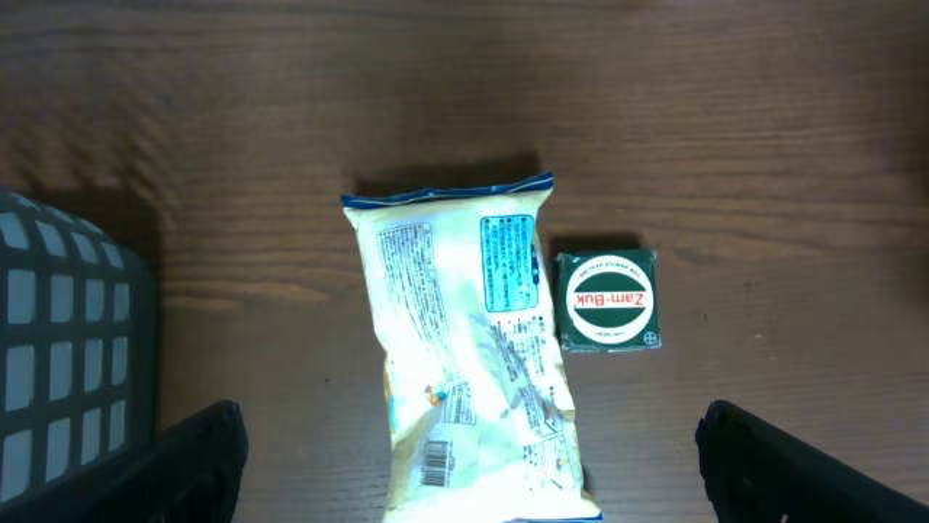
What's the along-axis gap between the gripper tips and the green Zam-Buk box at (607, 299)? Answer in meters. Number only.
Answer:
0.186
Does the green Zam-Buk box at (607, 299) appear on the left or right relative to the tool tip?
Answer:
right
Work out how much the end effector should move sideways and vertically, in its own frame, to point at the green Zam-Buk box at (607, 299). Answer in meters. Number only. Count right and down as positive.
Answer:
0.088, 0.080
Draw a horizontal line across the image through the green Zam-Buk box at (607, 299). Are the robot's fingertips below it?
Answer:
yes
